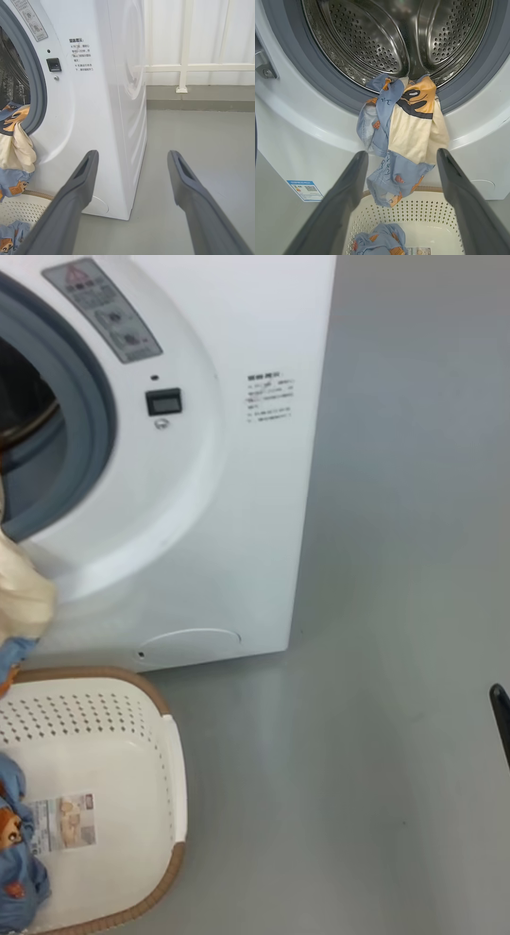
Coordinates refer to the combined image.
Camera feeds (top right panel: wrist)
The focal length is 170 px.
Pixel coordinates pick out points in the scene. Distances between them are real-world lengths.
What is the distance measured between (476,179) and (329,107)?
1.129 ft

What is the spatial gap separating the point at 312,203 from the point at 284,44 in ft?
1.429

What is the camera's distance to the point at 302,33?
25.5cm

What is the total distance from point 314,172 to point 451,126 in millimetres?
302

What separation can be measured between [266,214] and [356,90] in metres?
0.443

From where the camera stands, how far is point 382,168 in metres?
0.270

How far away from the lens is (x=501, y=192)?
1.349 ft

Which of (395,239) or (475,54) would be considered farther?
(395,239)

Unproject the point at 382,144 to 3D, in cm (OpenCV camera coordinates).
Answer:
(0.1, 2.7, 27.5)

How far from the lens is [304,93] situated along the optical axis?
285mm

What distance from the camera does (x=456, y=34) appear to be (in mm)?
470

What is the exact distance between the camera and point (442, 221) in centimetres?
42.4

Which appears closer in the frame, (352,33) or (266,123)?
(266,123)

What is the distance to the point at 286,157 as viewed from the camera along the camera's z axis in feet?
1.208

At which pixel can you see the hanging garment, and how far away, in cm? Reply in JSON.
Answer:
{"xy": [407, 131], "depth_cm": 26.5}

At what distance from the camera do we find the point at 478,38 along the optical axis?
0.789 ft

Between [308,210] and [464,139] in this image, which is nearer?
[464,139]

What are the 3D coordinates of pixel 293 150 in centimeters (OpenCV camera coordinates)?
(-16.5, 4.4, 35.1)
